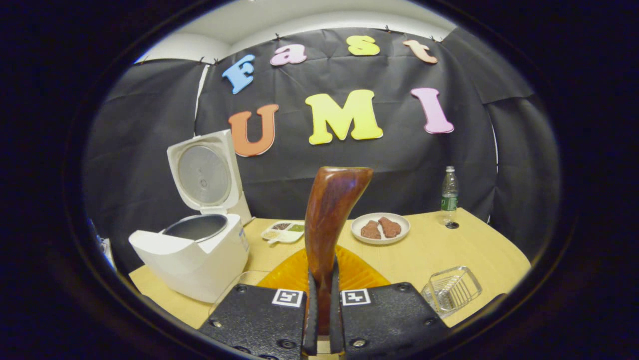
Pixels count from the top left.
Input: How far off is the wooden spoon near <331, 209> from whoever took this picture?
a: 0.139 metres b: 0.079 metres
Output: b
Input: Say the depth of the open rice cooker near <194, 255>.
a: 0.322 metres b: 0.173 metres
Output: b
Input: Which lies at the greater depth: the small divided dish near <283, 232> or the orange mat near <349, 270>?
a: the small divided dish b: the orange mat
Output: a
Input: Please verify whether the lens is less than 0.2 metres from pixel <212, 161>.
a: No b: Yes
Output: a
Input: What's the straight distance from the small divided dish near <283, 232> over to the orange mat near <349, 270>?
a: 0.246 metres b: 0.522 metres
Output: b
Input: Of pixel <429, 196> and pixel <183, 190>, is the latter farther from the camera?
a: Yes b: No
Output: b
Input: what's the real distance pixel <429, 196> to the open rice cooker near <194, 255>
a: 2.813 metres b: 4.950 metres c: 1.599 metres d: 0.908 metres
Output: d
